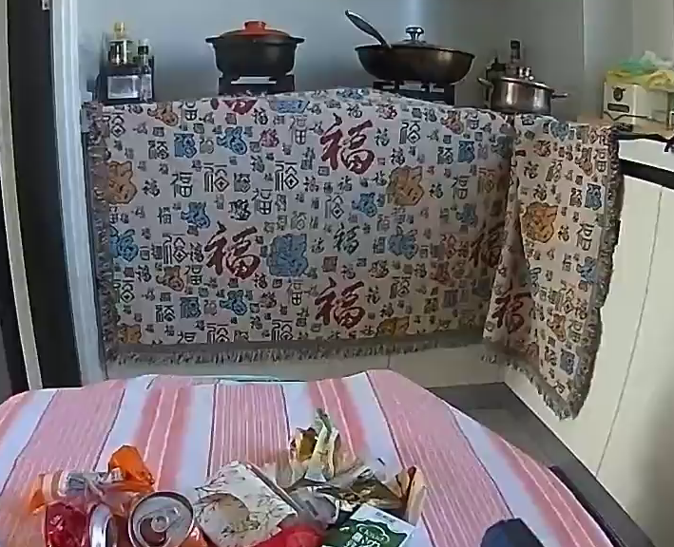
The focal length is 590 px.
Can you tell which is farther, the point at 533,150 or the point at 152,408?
the point at 533,150

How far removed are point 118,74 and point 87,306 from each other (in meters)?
0.548

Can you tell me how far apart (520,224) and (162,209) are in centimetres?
81.0

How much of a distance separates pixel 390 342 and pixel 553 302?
16.28 inches

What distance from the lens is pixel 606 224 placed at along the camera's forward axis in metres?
1.087

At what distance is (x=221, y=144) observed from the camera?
118.4cm

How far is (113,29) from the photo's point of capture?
1.494m

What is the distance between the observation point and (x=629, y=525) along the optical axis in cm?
100.1

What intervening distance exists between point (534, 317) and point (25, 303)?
1149mm

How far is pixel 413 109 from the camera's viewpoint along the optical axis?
4.111 feet

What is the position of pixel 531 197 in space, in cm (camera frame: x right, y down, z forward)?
(45.3, -18.2, 129.0)

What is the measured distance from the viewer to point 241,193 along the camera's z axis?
122.3cm

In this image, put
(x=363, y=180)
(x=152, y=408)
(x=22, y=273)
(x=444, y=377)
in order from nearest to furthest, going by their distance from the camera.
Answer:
1. (x=152, y=408)
2. (x=22, y=273)
3. (x=363, y=180)
4. (x=444, y=377)

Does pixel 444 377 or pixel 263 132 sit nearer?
pixel 263 132

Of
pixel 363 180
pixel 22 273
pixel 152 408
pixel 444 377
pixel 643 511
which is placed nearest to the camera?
pixel 152 408

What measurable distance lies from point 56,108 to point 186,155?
0.290 meters

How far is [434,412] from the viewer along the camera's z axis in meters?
0.648

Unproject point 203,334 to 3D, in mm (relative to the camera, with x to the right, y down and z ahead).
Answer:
(-304, 140, 1302)

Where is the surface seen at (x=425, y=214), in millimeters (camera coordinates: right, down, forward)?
(205, -138, 1327)

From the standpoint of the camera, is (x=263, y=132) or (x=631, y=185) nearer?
(x=631, y=185)

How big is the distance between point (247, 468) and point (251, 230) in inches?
33.14

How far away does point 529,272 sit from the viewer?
131.2 cm

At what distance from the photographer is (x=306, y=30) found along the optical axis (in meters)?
1.740
